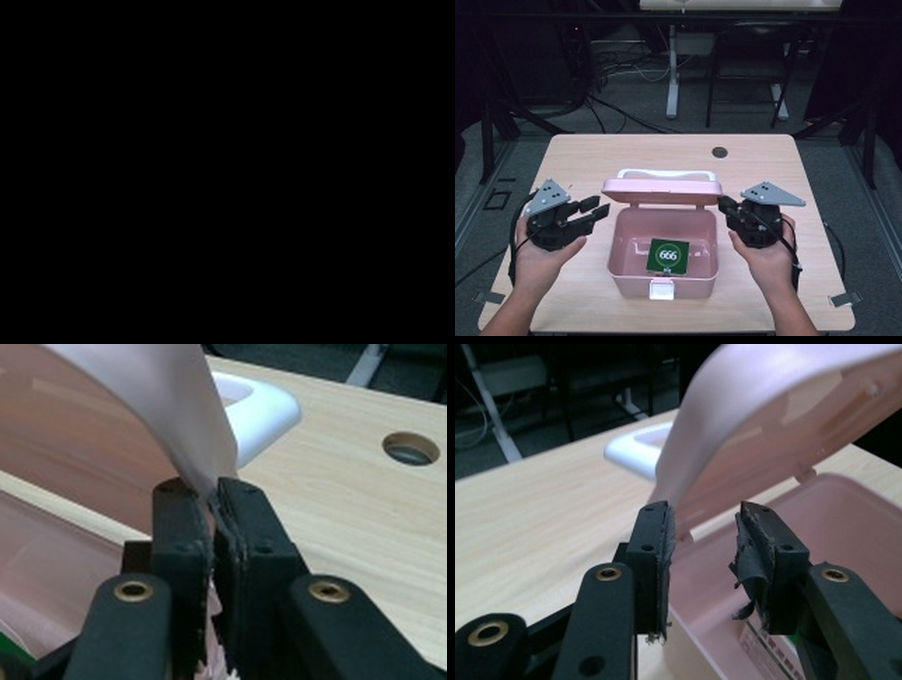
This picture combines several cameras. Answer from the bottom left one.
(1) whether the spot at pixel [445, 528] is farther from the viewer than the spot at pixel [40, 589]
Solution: Yes
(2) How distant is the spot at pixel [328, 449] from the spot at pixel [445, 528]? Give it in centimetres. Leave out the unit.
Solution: 12.2
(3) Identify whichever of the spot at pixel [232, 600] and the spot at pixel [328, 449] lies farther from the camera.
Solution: spot at pixel [328, 449]
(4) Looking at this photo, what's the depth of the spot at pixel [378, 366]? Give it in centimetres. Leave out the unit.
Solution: 170.3
